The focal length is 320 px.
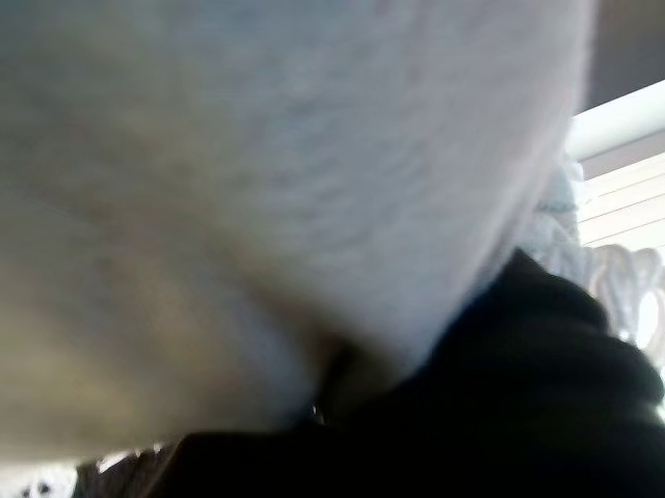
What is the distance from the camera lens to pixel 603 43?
49.6 cm

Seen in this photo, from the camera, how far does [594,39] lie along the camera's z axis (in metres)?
0.499

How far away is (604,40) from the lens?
0.496 m

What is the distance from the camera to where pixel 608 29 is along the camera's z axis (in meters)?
0.494
